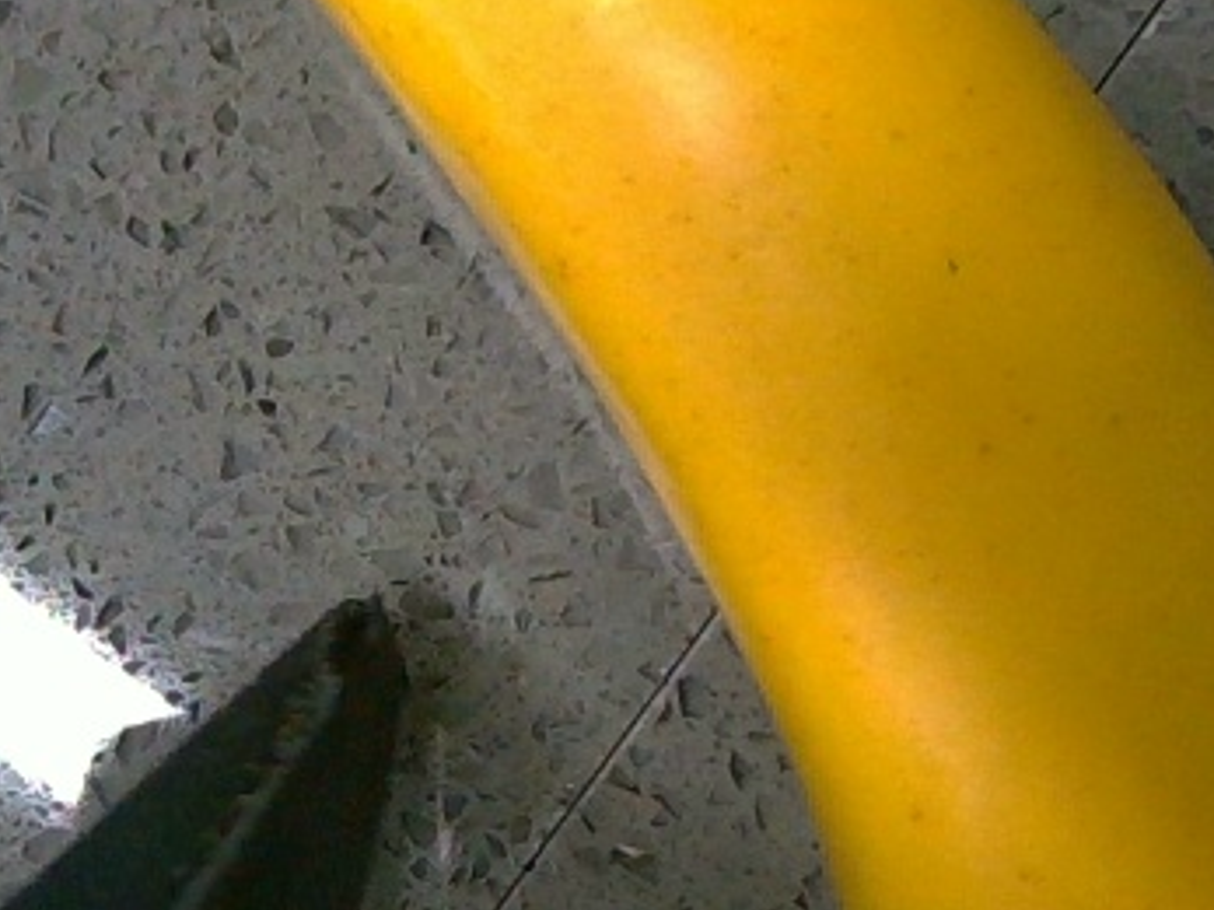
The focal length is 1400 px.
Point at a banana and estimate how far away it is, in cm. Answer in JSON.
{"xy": [967, 428], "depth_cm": 7.2}
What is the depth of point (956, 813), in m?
0.072
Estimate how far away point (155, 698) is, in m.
0.103
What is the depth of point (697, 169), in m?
0.075
